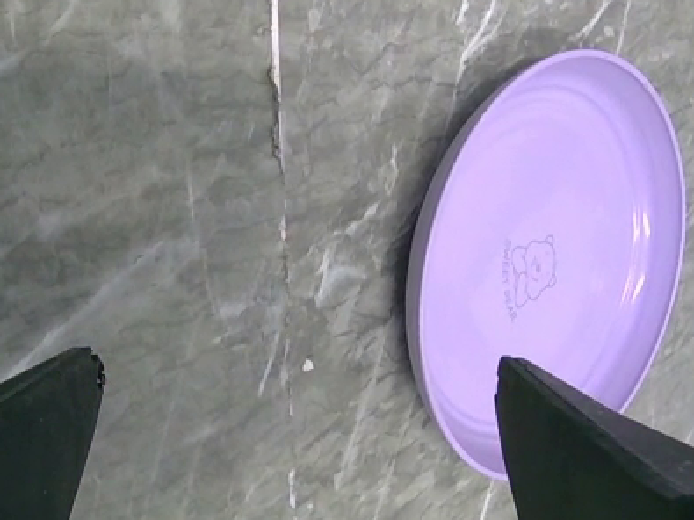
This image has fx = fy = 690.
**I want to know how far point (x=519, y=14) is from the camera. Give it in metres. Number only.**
0.310

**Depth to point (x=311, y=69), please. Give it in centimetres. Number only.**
24.7

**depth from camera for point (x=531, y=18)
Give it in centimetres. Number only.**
31.6

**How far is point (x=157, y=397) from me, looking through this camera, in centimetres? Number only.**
22.9

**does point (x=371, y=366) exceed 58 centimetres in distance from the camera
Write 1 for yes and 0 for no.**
0

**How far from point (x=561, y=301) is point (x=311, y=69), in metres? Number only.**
0.189

